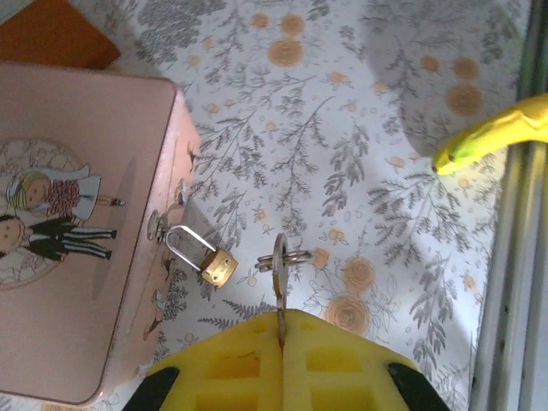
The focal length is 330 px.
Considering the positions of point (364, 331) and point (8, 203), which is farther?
point (364, 331)

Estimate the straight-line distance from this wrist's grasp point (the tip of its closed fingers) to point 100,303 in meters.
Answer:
0.179

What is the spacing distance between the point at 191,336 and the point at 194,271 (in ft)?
0.185

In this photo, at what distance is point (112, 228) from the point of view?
0.237 meters

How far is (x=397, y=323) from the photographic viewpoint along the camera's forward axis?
29.3cm

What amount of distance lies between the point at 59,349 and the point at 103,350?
0.029 meters

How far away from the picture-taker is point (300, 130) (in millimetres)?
351

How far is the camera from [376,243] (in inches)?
12.35

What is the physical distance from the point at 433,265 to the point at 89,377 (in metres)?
0.286

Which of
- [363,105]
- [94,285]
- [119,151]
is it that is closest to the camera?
[94,285]

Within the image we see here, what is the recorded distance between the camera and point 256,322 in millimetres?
84

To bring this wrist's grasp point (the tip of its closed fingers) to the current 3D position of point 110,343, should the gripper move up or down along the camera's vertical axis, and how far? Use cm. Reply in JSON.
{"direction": "down", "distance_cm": 5.5}

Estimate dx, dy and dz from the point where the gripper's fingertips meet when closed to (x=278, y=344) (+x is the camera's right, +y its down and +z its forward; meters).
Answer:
(-0.001, -0.004, -0.022)

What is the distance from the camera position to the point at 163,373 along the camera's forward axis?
0.062 meters

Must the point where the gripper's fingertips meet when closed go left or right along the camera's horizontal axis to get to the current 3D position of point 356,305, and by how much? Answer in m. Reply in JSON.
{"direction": "right", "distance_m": 0.070}

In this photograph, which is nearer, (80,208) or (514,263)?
(80,208)

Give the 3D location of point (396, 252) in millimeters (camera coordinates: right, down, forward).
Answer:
(111, 43, 311)

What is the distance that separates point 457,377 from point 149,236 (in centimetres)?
27.7

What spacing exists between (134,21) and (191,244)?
287 mm

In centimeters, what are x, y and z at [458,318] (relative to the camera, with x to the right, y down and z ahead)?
(16.1, 9.9, 29.2)

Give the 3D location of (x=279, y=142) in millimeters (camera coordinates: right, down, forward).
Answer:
(3, -66, 347)

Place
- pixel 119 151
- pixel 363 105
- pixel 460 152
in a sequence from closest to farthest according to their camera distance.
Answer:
1. pixel 119 151
2. pixel 460 152
3. pixel 363 105

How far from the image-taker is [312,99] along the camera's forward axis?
1.184ft

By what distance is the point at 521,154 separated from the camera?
337 mm

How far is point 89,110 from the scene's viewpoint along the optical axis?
0.266 m

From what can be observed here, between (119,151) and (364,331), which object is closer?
(119,151)

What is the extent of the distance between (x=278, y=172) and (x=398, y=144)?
0.417ft
